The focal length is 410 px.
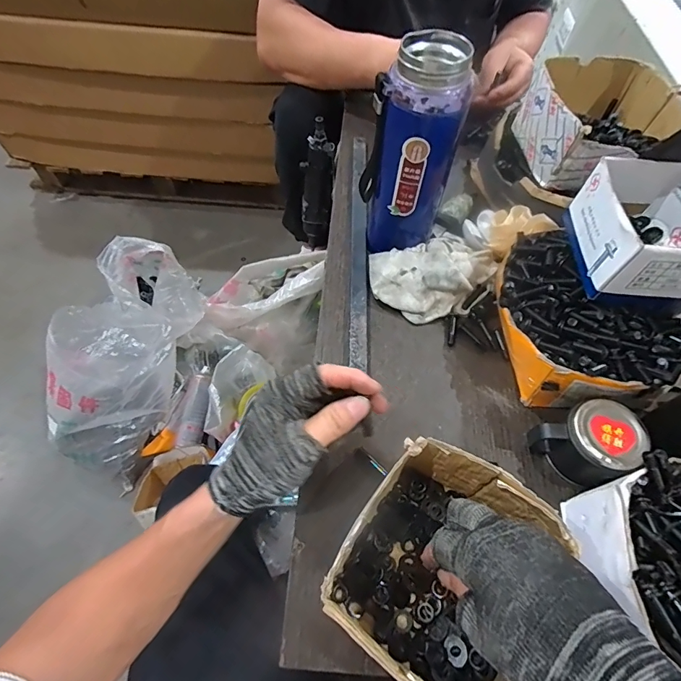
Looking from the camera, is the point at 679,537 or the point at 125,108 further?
the point at 125,108

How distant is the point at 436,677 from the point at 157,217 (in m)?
1.482

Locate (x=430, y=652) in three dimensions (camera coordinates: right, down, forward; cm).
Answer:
(6.6, 22.7, 29.7)

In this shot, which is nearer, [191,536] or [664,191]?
[191,536]

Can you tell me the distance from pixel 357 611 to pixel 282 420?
0.160 m

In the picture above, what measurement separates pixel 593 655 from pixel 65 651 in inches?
13.71

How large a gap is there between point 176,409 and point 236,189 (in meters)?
0.838

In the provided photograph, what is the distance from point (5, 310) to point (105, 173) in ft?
1.826

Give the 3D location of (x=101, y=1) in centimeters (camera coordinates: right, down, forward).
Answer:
(-60.9, -86.5, 103.8)

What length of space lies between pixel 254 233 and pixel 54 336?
785mm

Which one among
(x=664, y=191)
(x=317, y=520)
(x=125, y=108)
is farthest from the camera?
(x=125, y=108)

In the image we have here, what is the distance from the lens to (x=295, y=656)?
11.94 inches

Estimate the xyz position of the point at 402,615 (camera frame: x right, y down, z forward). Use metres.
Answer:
(0.048, 0.212, 0.314)

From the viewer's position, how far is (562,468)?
37.2 cm

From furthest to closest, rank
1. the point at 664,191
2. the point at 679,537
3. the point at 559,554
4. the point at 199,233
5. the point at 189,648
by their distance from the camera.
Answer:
the point at 199,233, the point at 189,648, the point at 664,191, the point at 679,537, the point at 559,554

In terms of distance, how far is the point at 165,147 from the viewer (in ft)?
4.353

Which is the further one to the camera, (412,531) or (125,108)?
(125,108)

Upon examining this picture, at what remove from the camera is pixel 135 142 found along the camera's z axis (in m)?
1.302

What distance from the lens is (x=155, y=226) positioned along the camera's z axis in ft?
4.654

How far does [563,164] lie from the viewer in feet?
1.515

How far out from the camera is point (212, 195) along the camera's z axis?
1475 mm

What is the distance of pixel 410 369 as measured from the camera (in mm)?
432

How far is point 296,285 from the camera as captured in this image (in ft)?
2.191
